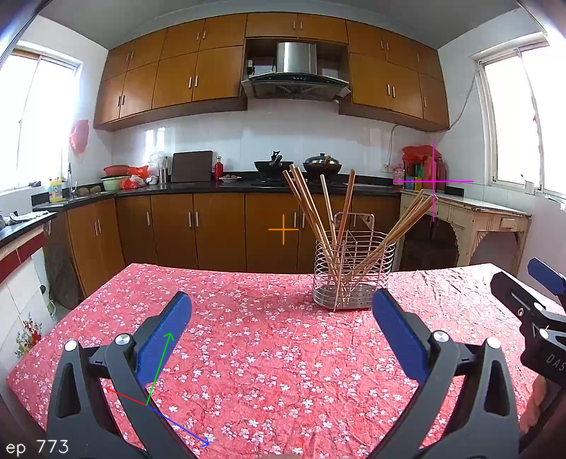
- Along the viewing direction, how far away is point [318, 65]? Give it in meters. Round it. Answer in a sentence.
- Measured from the camera, point [318, 65] is 1.7 m away.
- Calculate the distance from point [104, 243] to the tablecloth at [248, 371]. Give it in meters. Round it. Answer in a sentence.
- The direct distance between point [104, 243] and the tablecloth at [248, 371] works out to 1.7 m.
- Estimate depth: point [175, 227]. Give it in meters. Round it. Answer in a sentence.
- The camera is separated from point [175, 227] by 1.5 m.
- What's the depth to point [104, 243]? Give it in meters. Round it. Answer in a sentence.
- Measured from the camera, point [104, 243] is 1.3 m away.
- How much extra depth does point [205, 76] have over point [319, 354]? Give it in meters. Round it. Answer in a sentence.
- Point [205, 76] is more remote from the camera than point [319, 354] by 1.1 m.
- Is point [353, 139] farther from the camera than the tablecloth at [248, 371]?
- yes
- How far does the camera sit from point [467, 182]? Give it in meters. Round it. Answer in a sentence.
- Point [467, 182] lies at roughly 1.4 m from the camera.
